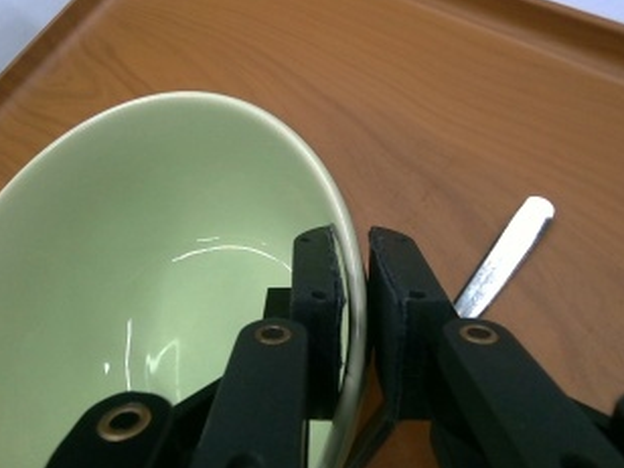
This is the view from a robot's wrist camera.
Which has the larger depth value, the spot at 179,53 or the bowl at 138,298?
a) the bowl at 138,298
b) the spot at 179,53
b

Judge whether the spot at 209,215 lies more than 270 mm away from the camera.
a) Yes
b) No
b

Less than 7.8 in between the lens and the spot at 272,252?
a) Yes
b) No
a

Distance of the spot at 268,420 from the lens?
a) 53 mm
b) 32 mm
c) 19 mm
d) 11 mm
a

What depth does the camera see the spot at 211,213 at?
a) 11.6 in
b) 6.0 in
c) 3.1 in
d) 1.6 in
b

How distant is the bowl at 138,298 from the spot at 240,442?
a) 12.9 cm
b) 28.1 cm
a

